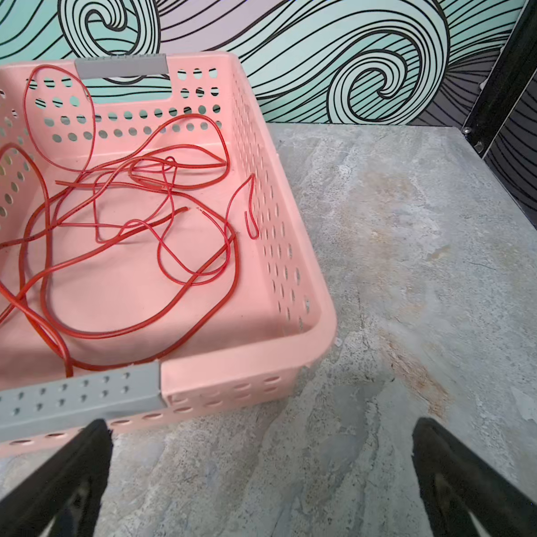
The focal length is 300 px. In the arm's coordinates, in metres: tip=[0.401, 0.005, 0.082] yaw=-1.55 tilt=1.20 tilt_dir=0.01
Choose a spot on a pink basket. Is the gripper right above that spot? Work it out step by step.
Pink basket: at (237, 362)
Spot straight below the gripper: (252, 483)
Gap right in the image: about -0.007 m
Gap up in the image: about 0.024 m
Image right, in the arm's axes = (cos(yaw), sin(yaw)) = (cos(-1.55), sin(-1.55)) = (0.021, -1.000)
Image up, in the arm's axes = (-sin(yaw), cos(yaw)) = (1.000, 0.021)
Move = gap right * image right + gap up * image up = -0.007 * (0.021, -1.000) + 0.024 * (1.000, 0.021) = (0.024, 0.008) m
Target = tip + move = (0.401, 0.005) + (0.024, 0.008) = (0.425, 0.013) m
Distance to move = sqrt(0.024^2 + 0.008^2) = 0.025 m
Lined up (within 0.02 m)? 0.025 >= 0.02, so no
